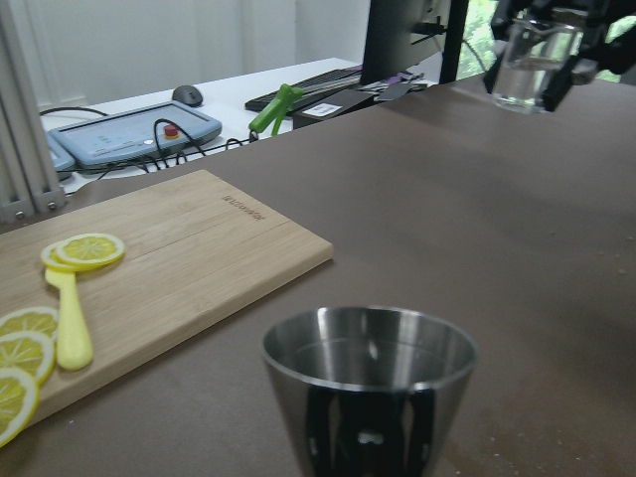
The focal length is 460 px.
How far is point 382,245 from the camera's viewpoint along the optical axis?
489mm

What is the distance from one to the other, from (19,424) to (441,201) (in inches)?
18.72

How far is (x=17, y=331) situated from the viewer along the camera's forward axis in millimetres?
341

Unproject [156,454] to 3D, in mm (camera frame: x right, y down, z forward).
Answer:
(-101, 133, 287)

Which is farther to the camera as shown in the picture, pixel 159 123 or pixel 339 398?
pixel 159 123

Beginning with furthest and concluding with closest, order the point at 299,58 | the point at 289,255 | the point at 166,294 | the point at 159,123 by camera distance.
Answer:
the point at 299,58 > the point at 159,123 > the point at 289,255 > the point at 166,294

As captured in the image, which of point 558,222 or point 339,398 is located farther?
point 558,222

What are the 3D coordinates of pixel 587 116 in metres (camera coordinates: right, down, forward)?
(0.510, -0.236, 0.873)

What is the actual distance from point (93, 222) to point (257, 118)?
50.7 cm

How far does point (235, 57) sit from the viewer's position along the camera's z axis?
2.52 meters

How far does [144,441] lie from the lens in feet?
0.96

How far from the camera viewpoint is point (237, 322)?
1.270 feet

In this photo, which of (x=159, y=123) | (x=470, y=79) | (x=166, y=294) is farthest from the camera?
(x=470, y=79)

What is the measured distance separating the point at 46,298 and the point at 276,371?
28.1cm

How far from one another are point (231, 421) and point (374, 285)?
184 millimetres

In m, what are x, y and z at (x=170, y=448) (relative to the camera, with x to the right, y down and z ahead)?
(-0.093, 0.131, 0.291)

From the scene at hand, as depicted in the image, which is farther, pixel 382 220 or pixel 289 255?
pixel 382 220

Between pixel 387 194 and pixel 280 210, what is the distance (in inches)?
5.53

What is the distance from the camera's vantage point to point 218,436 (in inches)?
11.76

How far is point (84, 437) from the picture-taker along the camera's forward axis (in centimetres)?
29.5

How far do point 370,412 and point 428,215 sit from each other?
1.331ft

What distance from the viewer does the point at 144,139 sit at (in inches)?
36.33

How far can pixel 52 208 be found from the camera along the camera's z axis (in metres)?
0.52
